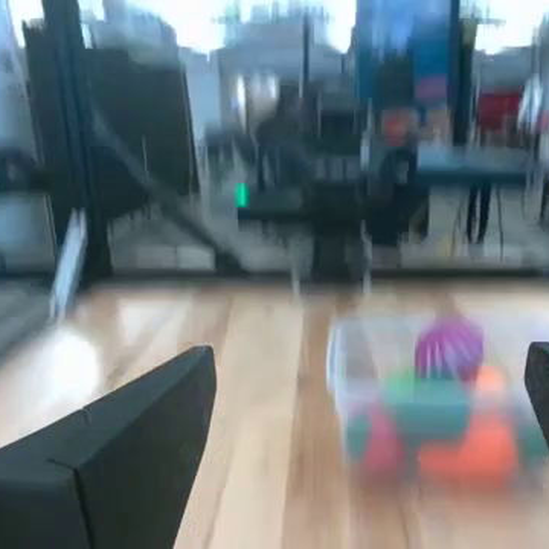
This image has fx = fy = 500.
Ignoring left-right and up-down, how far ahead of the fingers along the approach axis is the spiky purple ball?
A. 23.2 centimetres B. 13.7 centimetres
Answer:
A
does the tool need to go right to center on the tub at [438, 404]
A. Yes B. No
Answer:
A
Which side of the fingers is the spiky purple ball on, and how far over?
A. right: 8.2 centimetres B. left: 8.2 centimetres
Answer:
A
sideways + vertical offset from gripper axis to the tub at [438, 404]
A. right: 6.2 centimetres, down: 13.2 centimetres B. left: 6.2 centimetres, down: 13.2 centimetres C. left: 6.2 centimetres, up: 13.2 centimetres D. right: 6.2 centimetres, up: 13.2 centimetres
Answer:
A
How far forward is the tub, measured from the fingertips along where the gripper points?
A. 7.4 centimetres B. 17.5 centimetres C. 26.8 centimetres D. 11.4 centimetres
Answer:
B
